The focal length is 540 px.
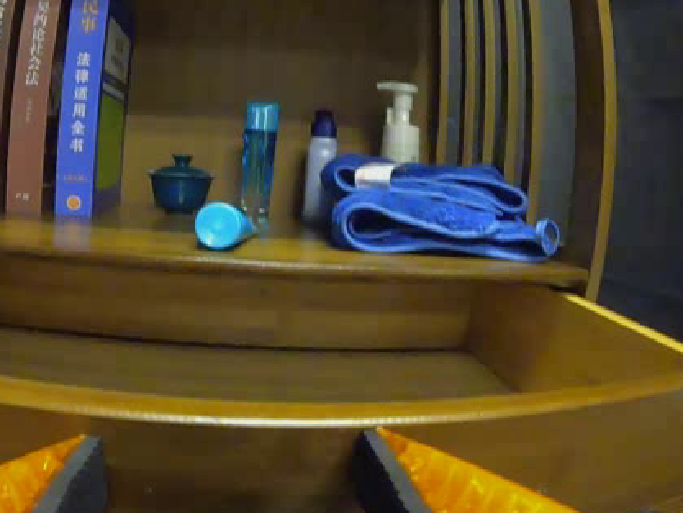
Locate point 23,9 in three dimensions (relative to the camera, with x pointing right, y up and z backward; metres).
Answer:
(-0.300, 0.281, -0.404)

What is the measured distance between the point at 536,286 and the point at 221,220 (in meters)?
0.236

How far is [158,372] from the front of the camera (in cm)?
35.6

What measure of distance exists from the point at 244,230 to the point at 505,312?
22.2cm

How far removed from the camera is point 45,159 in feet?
1.465

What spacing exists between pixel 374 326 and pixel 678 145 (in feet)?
2.419

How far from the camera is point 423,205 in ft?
1.301

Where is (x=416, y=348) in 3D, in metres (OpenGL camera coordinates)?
(0.068, -0.092, -0.463)

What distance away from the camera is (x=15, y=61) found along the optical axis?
413 millimetres

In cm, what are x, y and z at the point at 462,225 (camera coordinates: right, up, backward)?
(9.0, 2.5, -39.0)

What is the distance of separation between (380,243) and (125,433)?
0.952ft

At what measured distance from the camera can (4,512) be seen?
0.278 ft

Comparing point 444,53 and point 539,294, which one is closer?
point 539,294

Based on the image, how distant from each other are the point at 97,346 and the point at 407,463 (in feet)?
1.077

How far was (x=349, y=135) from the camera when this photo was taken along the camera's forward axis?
2.193 ft

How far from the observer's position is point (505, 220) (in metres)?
0.420

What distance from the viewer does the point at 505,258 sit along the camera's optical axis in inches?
15.56

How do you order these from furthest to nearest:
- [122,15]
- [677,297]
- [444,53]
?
[677,297], [444,53], [122,15]

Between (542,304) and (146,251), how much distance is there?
0.283 metres

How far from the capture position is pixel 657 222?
85.6 cm

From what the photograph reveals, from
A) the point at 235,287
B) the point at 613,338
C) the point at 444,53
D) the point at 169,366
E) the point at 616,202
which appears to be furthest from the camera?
the point at 616,202

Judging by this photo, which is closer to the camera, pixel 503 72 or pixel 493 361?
pixel 493 361

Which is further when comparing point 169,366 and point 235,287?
point 235,287
